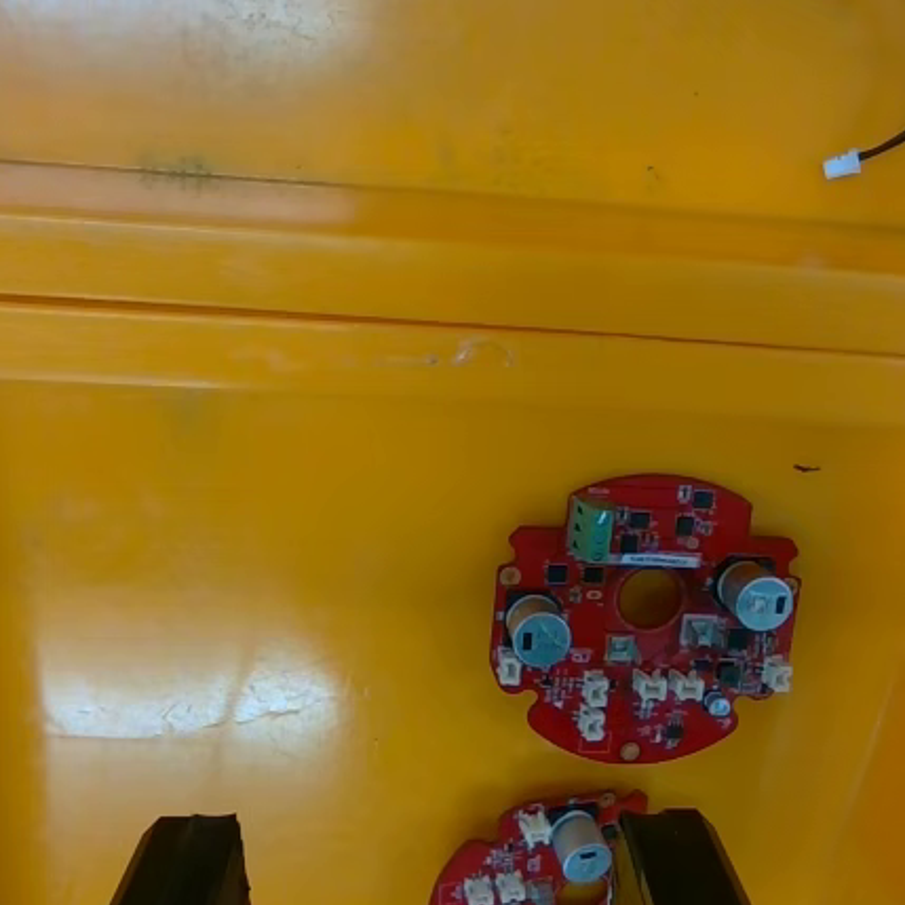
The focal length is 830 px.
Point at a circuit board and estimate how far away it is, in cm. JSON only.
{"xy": [655, 617], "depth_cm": 25.1}
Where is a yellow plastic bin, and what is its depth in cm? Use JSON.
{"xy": [203, 471], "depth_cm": 23.3}
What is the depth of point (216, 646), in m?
0.254
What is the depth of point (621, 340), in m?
0.159
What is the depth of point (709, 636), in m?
0.248
